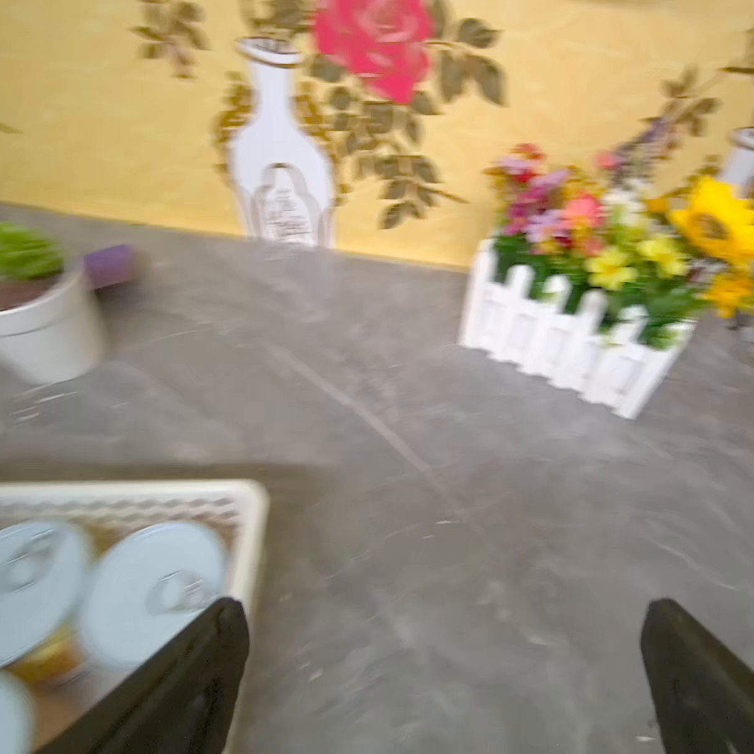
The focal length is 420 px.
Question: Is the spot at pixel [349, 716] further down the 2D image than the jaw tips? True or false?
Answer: true

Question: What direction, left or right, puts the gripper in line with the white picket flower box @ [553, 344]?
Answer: right

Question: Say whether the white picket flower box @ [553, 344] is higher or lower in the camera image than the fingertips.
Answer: higher

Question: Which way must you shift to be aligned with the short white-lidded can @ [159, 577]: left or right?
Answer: left

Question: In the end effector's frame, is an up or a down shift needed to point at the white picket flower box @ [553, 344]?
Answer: down

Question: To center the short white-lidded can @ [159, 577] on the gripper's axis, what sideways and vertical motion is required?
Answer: 16.4 centimeters to the left, 11.8 centimeters down

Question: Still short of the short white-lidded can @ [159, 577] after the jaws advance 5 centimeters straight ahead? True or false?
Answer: true

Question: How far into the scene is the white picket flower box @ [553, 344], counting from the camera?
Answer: approx. 44.3 centimeters

